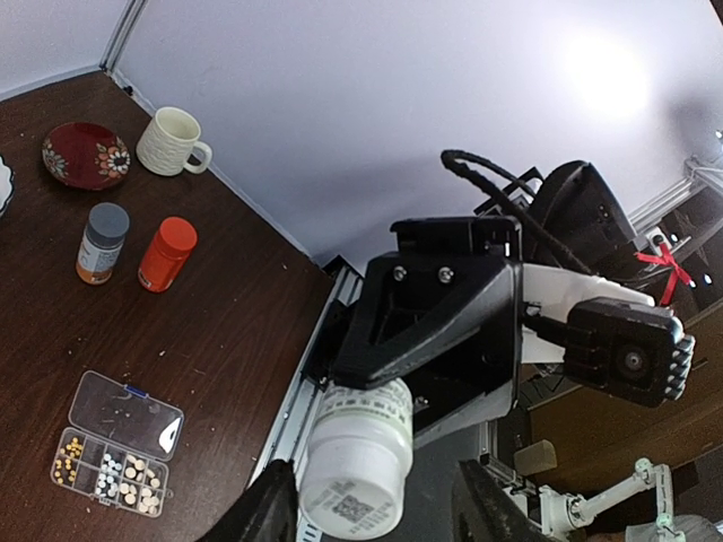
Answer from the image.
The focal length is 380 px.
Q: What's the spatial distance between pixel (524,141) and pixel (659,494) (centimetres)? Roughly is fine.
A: about 83 centimetres
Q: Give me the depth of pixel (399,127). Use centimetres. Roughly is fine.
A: about 64 centimetres
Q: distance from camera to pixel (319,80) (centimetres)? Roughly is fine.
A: about 62 centimetres
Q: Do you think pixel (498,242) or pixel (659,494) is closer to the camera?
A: pixel (498,242)
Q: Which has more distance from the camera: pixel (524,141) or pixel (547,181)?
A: pixel (524,141)
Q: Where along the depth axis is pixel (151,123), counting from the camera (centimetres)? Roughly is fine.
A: about 53 centimetres
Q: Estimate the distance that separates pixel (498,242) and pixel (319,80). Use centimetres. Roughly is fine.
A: about 59 centimetres
